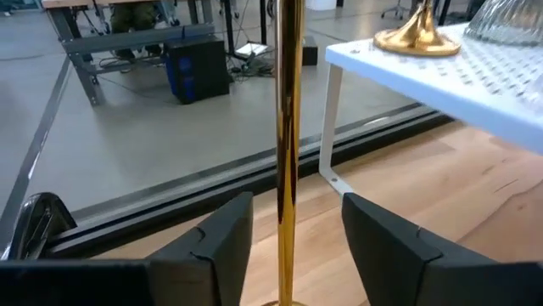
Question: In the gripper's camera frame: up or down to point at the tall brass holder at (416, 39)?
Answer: up

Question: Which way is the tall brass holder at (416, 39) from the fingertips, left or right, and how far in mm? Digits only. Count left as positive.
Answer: -99

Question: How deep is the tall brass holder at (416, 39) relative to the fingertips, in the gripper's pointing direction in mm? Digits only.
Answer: 132

